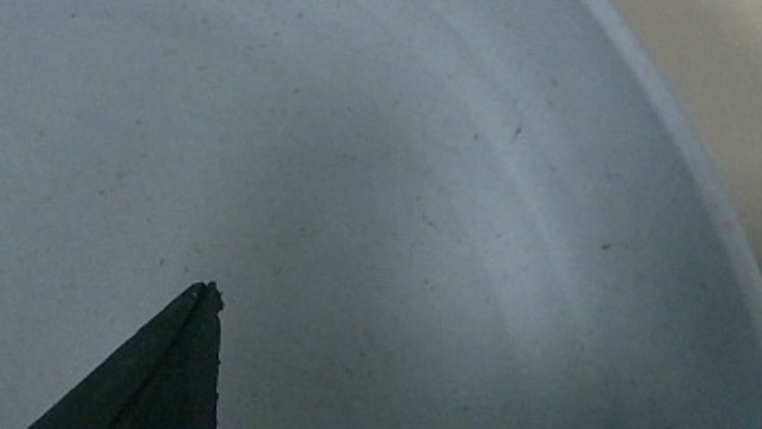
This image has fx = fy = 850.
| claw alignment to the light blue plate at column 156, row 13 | Left by 56 mm; up by 15 mm |
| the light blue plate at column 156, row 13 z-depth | 132 mm |
